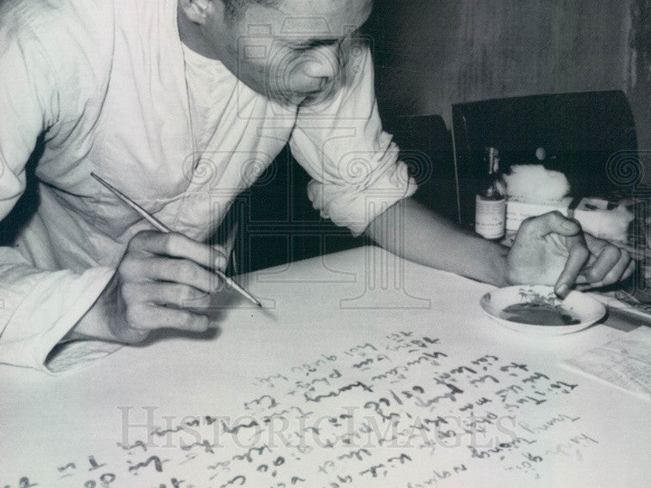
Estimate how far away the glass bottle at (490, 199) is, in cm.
148.5
